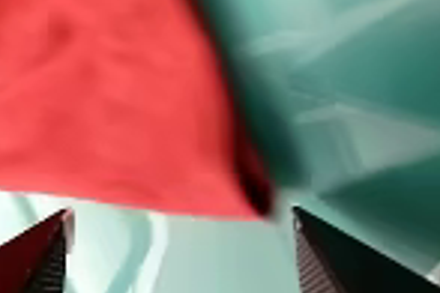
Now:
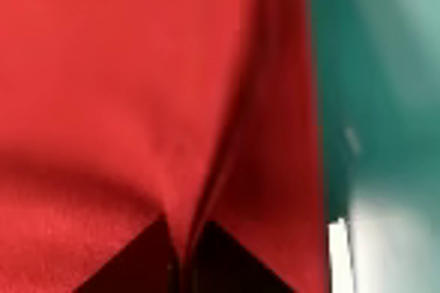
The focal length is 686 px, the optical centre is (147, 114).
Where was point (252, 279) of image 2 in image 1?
on the gripper
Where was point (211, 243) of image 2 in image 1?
on the gripper
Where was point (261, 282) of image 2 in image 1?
on the gripper
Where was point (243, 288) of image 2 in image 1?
on the gripper
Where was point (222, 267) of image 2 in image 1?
on the gripper
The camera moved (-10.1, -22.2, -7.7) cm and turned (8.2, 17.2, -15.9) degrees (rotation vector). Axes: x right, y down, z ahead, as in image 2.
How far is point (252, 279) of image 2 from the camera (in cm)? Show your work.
In image 1: it moves with the camera, so can't triangulate
Depth by eye ~ 12.4 cm
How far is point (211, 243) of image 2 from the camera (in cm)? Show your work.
In image 1: it moves with the camera, so can't triangulate
Depth by eye ~ 14.1 cm
